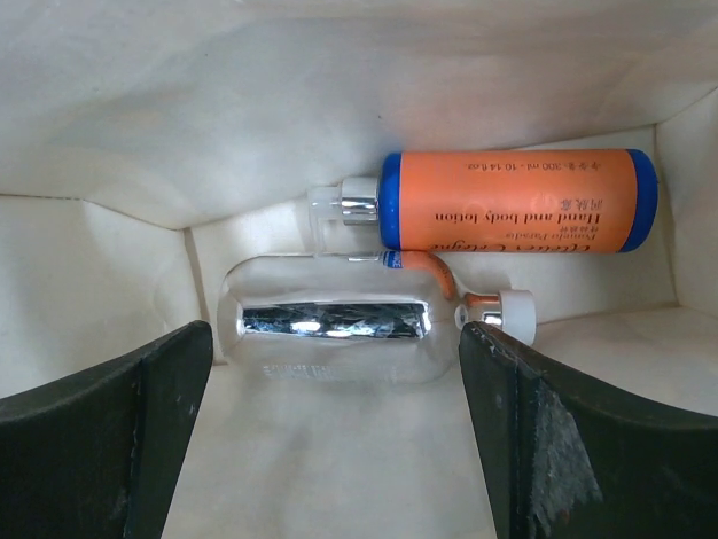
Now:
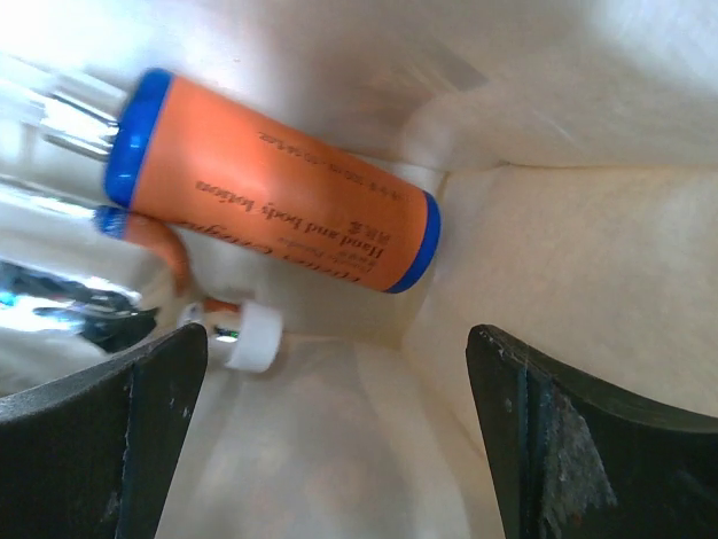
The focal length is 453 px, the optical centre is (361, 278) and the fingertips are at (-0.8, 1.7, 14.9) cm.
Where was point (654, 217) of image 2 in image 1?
out of view
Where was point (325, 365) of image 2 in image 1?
[593, 336]
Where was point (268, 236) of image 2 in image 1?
[498, 236]
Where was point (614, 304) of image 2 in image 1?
out of view
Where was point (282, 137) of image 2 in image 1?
[484, 160]
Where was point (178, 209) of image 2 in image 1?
[428, 238]
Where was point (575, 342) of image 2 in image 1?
out of view
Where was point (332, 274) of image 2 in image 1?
[563, 250]
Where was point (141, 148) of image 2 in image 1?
[396, 207]
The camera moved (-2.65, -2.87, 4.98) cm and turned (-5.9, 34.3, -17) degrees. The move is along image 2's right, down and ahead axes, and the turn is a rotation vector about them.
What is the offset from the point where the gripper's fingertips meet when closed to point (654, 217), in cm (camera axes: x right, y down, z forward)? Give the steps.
Match in image 1: out of view, so can't triangulate
Estimated depth ≈ 14.6 cm
Right of the camera ≈ 9.6 cm
Down from the camera ≈ -2.0 cm
Offset = (right, down, depth) − fingertips = (9.6, -2.0, 14.6) − (-0.8, 1.7, 14.9) = (10.4, -3.7, -0.3) cm
Between the fingers? no
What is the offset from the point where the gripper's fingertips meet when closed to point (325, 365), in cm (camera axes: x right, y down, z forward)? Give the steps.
Match in image 1: (593, 336)
Lens distortion: small
Without the rotation = (593, 336) rotated by (5.9, -34.3, 17) degrees = (289, 305)
Disparity in y = 305 − 365 = -60 px
Pixels from centre = 305 − 278 = 27 px
Depth = (focal length × move down − pixels from centre × move ahead) ÷ disparity = (453 × (-2.87) − 27 × 4.98) ÷ (-60) = (-1300.11 − 134.46) ÷ (-60) = -1434.57 ÷ (-60) = 23.9 cm
Right of the camera = (x − centre x) × depth ÷ focal length = (325 − 361) × 23.9 ÷ 453 = -1.9 cm
Down from the camera = (y − centre y) × depth ÷ focal length = (365 − 278) × 23.9 ÷ 453 = 4.6 cm
Offset = (right, down, depth) − fingertips = (-1.9, 4.6, 23.9) − (-0.8, 1.7, 14.9) = (-1.1, 2.9, 9.0) cm
Between the fingers? no
